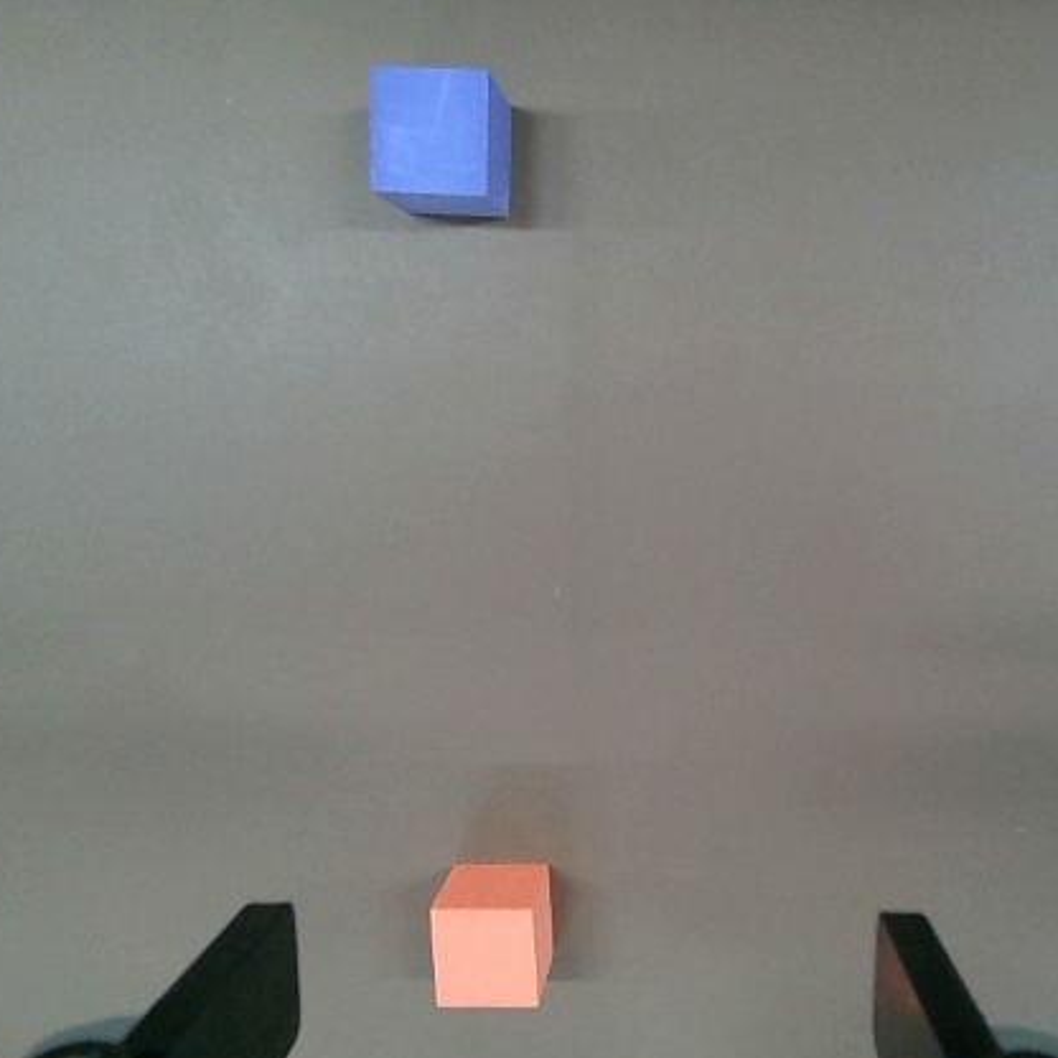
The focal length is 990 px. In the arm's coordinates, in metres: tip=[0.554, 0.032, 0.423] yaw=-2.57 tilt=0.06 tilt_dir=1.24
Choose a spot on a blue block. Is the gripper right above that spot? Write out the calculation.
Blue block: at (441, 120)
Going straight down, the gripper lands at: (666, 563)
Offset right in the image ≈ -0.108 m
Offset up in the image ≈ 0.235 m
Image right, in the arm's axes = (cos(yaw), sin(yaw)) = (cos(-2.57), sin(-2.57)) = (-0.841, -0.541)
Image up, in the arm's axes = (-sin(yaw), cos(yaw)) = (0.541, -0.841)
Move = offset right × image right + offset up × image up = -0.108 × (-0.841, -0.541) + 0.235 × (0.541, -0.841) = (0.218, -0.139) m
Target = tip + move = (0.554, 0.032) + (0.218, -0.139) = (0.772, -0.107) m
Length of the move = √(0.218² + (-0.139)²) = 0.259 m
Lined up (within 0.02 m)? 0.259 ≥ 0.02, so no
